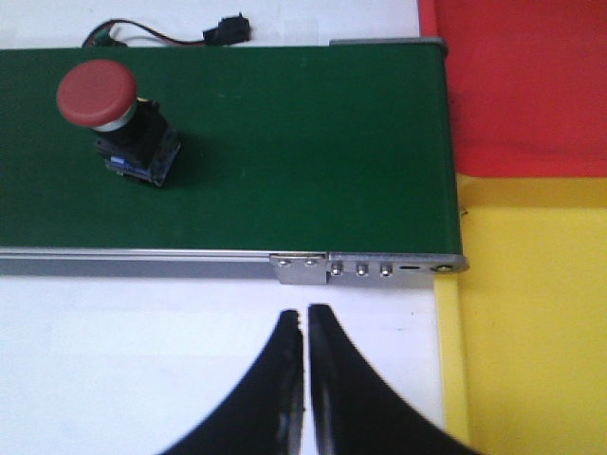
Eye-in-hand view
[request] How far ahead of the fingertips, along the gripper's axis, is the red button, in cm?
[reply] 13cm or so.
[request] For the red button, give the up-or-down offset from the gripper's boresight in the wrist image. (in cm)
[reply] Estimate: 5cm up.
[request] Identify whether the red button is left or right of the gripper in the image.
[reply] Left, that's it.
